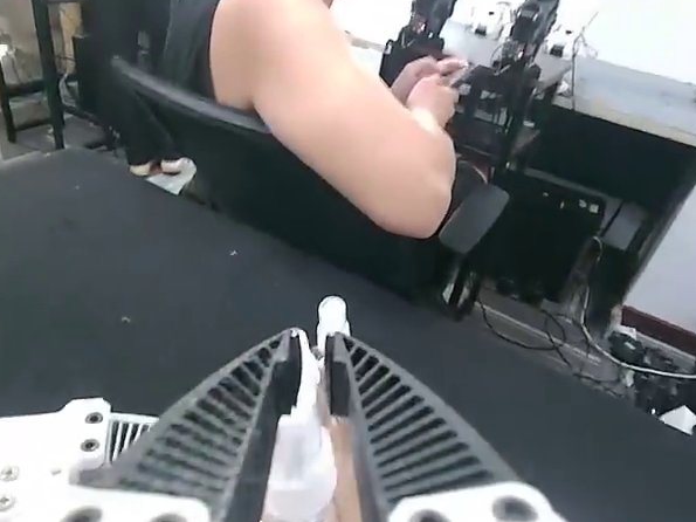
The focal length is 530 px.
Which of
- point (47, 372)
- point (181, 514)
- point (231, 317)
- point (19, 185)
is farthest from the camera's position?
point (19, 185)

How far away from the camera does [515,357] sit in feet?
1.742

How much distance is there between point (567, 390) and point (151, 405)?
37.3cm

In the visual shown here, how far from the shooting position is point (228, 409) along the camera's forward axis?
0.098m

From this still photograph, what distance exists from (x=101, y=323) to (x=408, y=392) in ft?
1.470

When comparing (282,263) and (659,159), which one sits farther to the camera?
(659,159)

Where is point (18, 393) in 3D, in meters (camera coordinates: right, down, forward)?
(-0.259, 0.104, 0.416)

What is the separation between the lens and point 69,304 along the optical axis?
0.496 metres

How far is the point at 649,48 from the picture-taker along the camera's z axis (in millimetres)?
1458

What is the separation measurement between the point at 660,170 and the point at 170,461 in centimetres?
153.1

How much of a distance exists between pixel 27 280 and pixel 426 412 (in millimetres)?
526

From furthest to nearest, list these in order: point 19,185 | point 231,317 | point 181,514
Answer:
point 19,185 → point 231,317 → point 181,514

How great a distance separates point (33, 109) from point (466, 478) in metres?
2.512

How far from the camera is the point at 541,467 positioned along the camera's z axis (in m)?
0.439

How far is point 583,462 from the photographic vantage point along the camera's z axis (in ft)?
1.476

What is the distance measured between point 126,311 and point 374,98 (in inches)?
12.31

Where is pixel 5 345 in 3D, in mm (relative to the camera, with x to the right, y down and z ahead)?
(-290, 72, 448)

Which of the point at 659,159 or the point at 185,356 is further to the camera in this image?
the point at 659,159

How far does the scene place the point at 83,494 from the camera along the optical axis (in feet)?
0.247

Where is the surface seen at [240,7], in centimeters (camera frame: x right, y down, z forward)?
(-10.7, -25.1, 52.1)

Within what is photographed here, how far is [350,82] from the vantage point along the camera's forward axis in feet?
1.673

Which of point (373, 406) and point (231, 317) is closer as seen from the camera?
point (373, 406)

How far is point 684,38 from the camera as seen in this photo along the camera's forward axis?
1407mm
